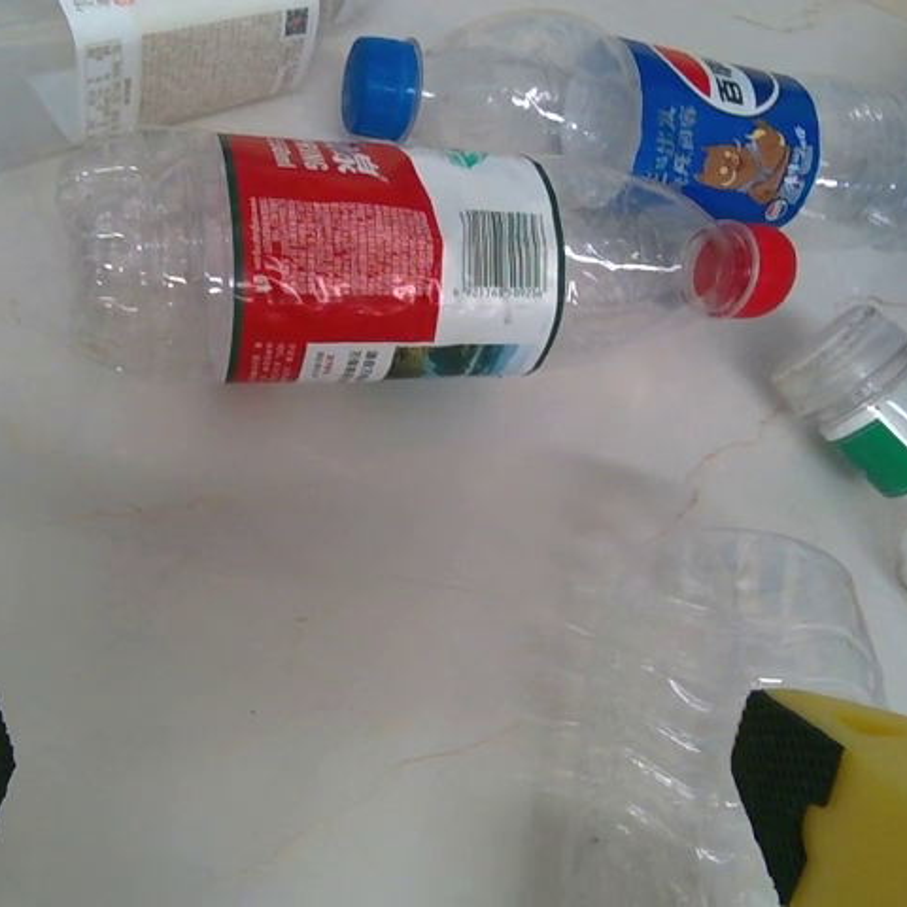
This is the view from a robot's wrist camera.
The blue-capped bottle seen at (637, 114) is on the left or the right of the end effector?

Right.

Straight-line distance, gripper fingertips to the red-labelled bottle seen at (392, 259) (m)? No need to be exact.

0.12 m.

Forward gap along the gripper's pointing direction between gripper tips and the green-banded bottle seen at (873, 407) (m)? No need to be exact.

0.16 m.

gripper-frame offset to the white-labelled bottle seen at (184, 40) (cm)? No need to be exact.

5 cm left; 9 cm up; 17 cm forward.

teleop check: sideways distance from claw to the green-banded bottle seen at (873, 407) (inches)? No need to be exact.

7 in right.

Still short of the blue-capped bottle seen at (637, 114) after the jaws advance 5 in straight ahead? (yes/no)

Yes.

